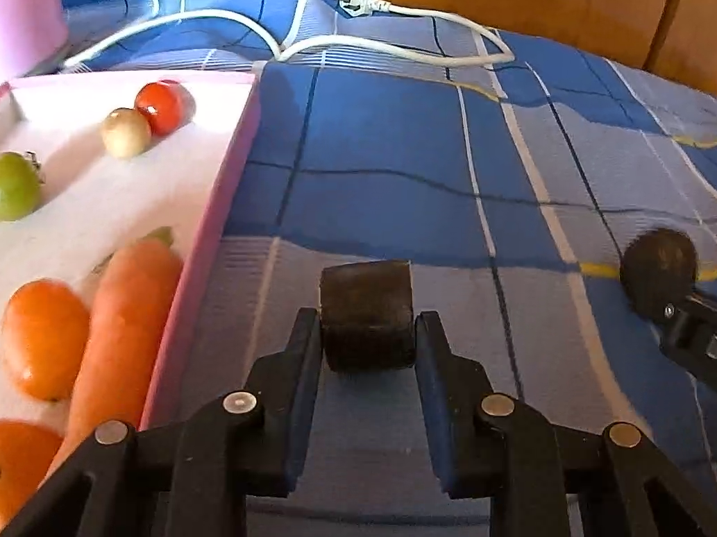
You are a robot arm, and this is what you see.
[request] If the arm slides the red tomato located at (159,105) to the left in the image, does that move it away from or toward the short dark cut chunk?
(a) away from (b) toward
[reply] a
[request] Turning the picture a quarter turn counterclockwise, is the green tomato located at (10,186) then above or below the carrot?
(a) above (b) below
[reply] b
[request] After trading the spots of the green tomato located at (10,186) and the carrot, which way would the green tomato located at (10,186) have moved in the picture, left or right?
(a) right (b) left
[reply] a
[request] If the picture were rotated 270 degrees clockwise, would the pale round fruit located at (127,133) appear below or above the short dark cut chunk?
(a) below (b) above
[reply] a
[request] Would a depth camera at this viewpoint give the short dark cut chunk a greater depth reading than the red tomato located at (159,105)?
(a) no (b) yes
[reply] a
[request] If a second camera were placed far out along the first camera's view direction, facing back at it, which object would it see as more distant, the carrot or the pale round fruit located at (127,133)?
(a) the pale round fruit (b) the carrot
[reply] b
